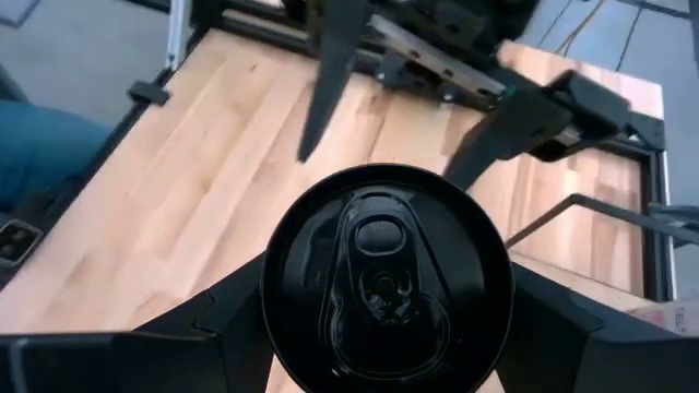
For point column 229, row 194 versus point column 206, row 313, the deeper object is point column 229, row 194.
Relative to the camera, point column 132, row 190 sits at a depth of 46.3 centimetres.
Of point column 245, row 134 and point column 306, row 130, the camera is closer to point column 306, row 130.
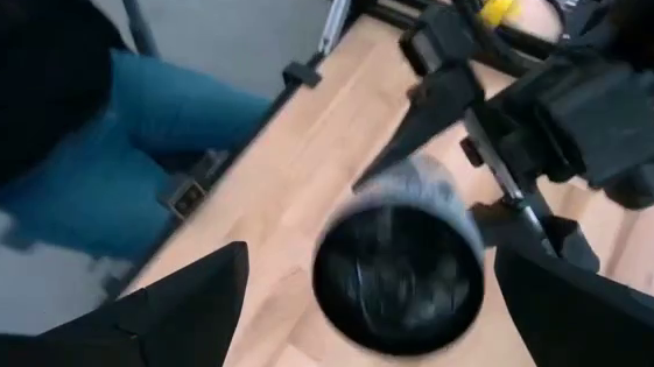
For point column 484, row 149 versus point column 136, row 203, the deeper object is point column 136, row 203.
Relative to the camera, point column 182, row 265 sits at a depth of 47.3 centimetres.
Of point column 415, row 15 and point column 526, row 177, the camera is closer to point column 526, row 177.
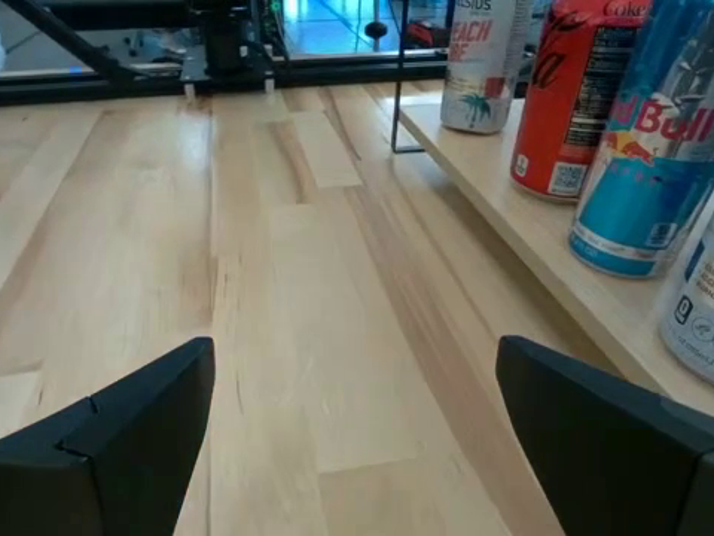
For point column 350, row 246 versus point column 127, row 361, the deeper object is point column 350, row 246.
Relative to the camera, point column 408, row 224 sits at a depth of 38.5 centimetres.
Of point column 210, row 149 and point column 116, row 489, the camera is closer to point column 116, row 489.
